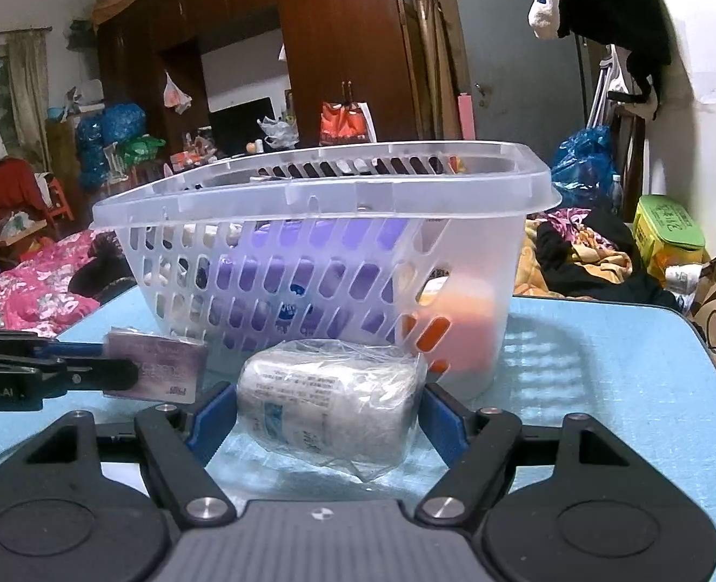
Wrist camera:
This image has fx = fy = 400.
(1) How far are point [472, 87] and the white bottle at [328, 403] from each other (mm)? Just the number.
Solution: 2585
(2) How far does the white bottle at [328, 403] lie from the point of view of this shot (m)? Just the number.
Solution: 0.121
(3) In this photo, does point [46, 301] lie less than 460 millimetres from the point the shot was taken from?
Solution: No
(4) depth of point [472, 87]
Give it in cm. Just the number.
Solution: 223.2
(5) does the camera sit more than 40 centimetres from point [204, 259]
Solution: No
